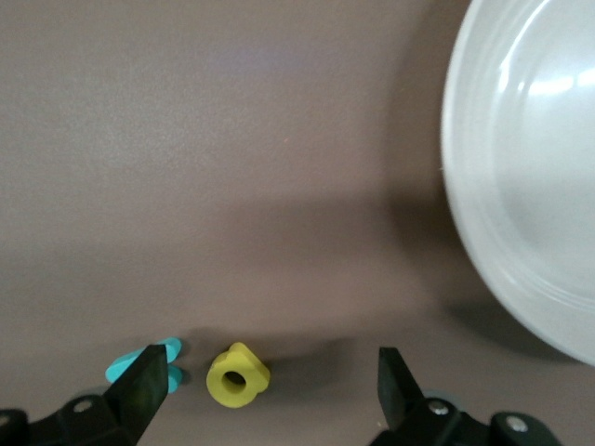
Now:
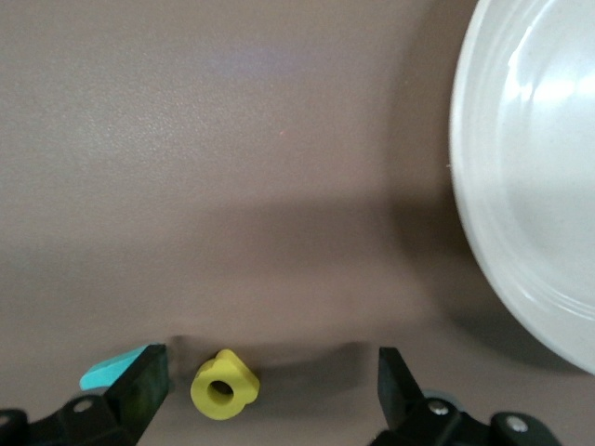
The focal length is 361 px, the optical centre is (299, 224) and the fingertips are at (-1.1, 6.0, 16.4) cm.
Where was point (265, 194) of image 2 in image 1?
[272, 197]
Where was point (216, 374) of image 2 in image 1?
[229, 366]
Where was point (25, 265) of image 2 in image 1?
[53, 267]
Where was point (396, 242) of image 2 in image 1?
[395, 240]
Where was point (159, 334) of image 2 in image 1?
[176, 329]
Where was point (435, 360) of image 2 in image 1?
[434, 350]
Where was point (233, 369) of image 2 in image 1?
[245, 361]
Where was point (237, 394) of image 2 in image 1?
[249, 384]
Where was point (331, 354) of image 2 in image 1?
[337, 345]
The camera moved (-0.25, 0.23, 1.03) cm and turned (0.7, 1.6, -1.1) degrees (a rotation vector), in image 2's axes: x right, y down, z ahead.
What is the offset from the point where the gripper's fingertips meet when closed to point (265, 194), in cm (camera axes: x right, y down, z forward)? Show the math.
In image 1: (272, 197)
Lens distortion: small
Corrected for the turn = (272, 197) rotated by (-0.7, -1.6, 1.1) degrees = (262, 201)
Shift in y = 201 − 194 = 7 px, too small to triangulate
Depth by eye ≈ 14.6 cm
Right of the camera = (x − centre x) × depth ÷ focal length = (265 − 299) × 14.6 ÷ 361 = -1.4 cm
Down from the camera = (y − centre y) × depth ÷ focal length = (194 − 224) × 14.6 ÷ 361 = -1.2 cm
From the fingertips = (right, down, depth) − fingertips = (-1.4, -1.2, 14.6) − (-1.1, 6.0, 16.4) = (-0.3, -7.2, -1.8) cm
Between the fingers? no
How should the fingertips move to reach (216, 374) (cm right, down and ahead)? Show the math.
In image 1: (229, 366)
Lens distortion: small
Corrected for the turn = (229, 366) rotated by (-0.7, -1.6, 1.1) degrees = (215, 370)
Shift in y = 370 − 374 = -4 px, too small to triangulate
Depth by eye ≈ 14.7 cm
Right of the camera = (x − centre x) × depth ÷ focal length = (216 − 299) × 14.7 ÷ 361 = -3.4 cm
Down from the camera = (y − centre y) × depth ÷ focal length = (374 − 224) × 14.7 ÷ 361 = 6.1 cm
From the fingertips = (right, down, depth) − fingertips = (-3.4, 6.1, 14.7) − (-1.1, 6.0, 16.4) = (-2.3, 0.1, -1.7) cm
Between the fingers? maybe
